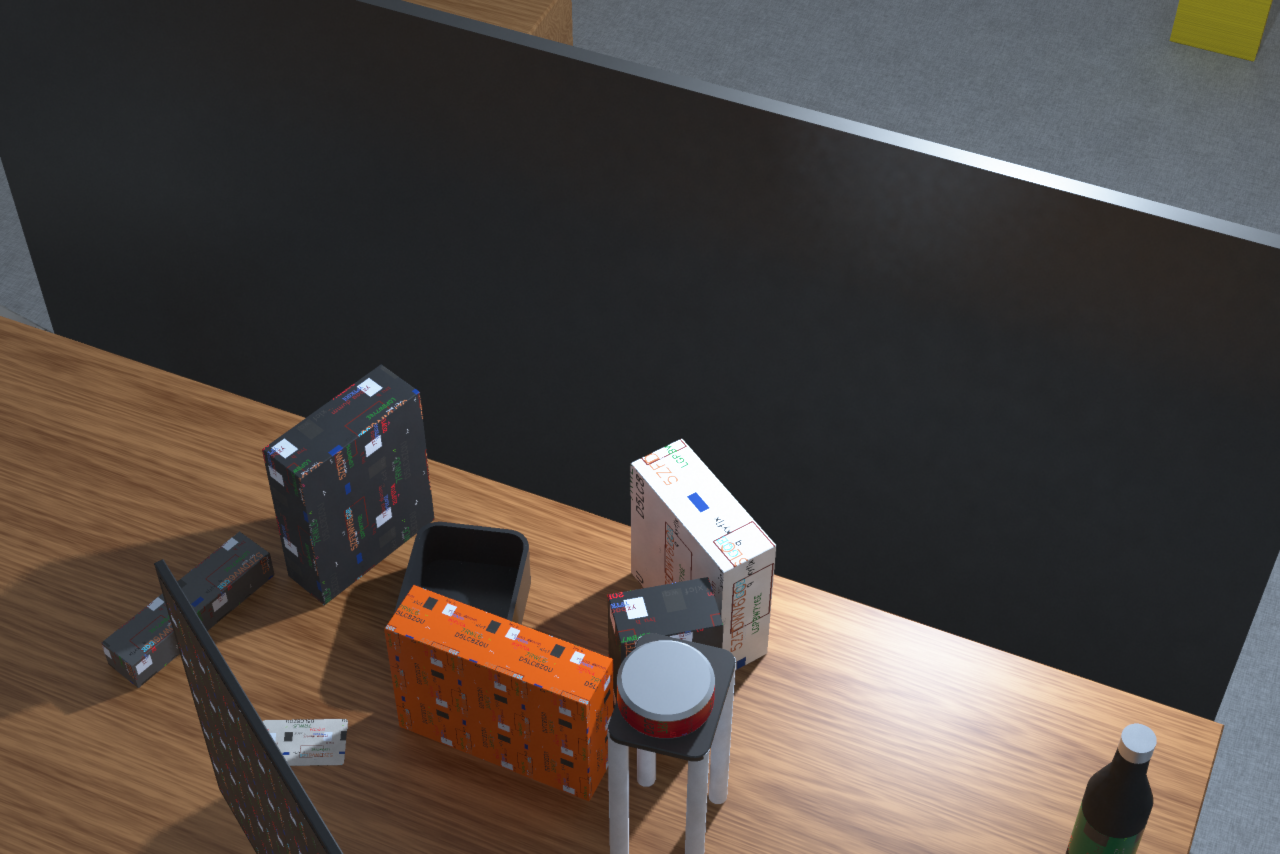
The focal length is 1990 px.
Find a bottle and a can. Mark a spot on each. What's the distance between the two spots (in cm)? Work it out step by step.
Bottle: at (1117, 799), depth ≈ 175.5 cm
Can: at (665, 689), depth ≈ 171.2 cm
Offset across the image ≈ 41.2 cm
Depth offset = 175.5 - 171.2 = 4.3 cm
Distance = sqrt(offset across the image^2 + depth offset^2) = sqrt(41.2^2 + 4.3^2) = 41.4 cm
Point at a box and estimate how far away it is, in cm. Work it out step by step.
Position in the image: (350, 483)
Edge pixels: (280, 536), (424, 433)
Span in pixels = sqrt((424 - 280)^2 + (536 - 433)^2) = 177 px
Physical span ≈ 18.2 cm
Depth = focal length * physical span / span in pixels = 1990 * 18.2 / 177 = 204.6 cm
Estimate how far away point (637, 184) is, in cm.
222.4
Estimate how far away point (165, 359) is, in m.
2.849
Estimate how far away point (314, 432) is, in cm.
198.9
